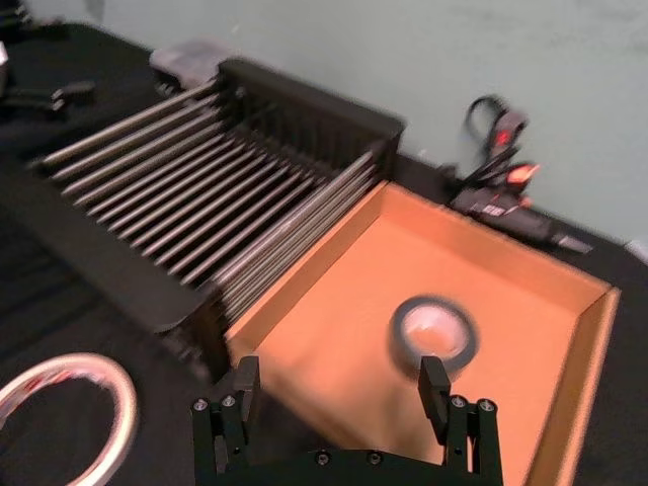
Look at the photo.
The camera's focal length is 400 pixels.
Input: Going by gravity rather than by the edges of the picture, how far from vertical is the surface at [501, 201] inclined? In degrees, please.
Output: 42
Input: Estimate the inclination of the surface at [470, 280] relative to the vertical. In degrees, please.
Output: 90
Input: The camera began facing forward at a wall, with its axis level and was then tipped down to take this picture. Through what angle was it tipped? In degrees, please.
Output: 46
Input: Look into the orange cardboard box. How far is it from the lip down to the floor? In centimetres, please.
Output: 3.9
